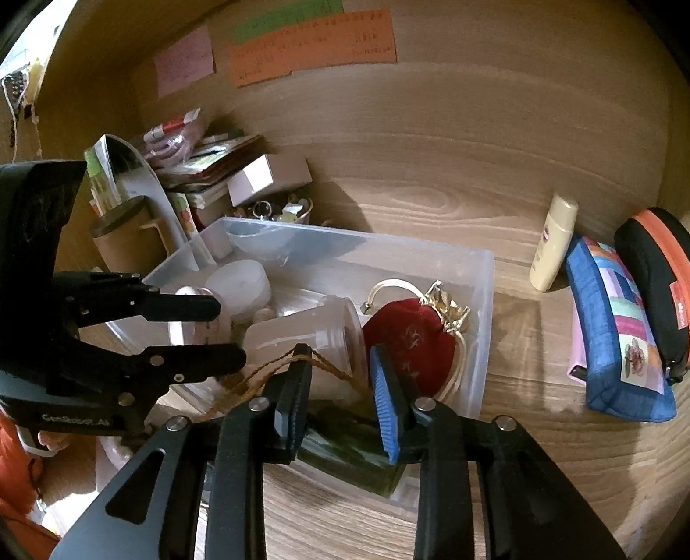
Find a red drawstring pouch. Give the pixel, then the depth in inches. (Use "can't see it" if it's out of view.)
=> (409,342), 6 in
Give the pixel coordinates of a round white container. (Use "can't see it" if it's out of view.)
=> (242,285)
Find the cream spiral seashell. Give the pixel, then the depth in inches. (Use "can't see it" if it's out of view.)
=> can't see it
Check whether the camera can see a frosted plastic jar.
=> Yes.
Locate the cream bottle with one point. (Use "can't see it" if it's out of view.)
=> (553,245)
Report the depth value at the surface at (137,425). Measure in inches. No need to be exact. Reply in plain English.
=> The surface at (137,425) appears at a camera distance of 3 in.
